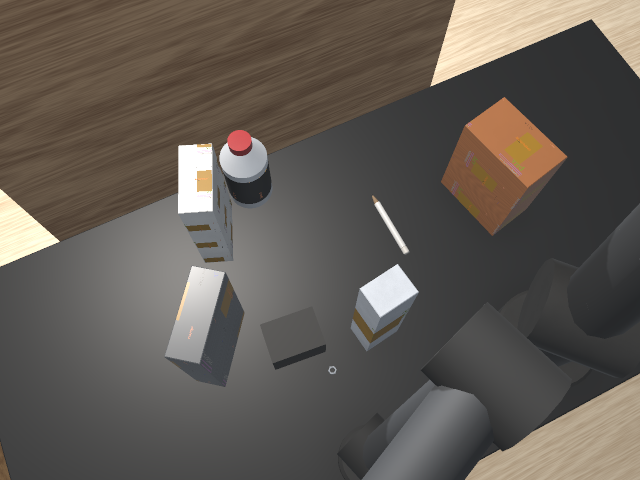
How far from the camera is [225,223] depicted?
0.765m

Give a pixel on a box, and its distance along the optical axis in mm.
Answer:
[206, 327], 609 mm

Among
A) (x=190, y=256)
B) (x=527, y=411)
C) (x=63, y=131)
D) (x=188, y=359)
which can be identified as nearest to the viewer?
(x=527, y=411)

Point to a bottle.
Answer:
(246, 170)

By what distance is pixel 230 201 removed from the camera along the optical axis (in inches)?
32.98

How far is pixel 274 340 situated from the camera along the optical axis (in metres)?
0.730

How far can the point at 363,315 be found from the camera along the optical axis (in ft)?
2.199

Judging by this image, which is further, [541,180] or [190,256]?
[190,256]

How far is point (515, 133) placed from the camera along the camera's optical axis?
2.359ft

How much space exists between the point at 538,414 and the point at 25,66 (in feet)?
3.164

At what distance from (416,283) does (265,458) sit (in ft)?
0.985

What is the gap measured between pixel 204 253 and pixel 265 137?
2.515 feet

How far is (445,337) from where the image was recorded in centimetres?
78.3

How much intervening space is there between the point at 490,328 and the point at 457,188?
521 millimetres

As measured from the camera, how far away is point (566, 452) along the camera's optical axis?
1.330 metres

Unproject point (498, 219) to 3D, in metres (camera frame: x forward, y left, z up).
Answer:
(0.793, -0.239, 0.027)

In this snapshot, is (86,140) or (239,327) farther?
(86,140)

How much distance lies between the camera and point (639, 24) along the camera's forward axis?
5.792ft

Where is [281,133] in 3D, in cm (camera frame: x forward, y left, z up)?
(151.8, 9.9, 27.3)
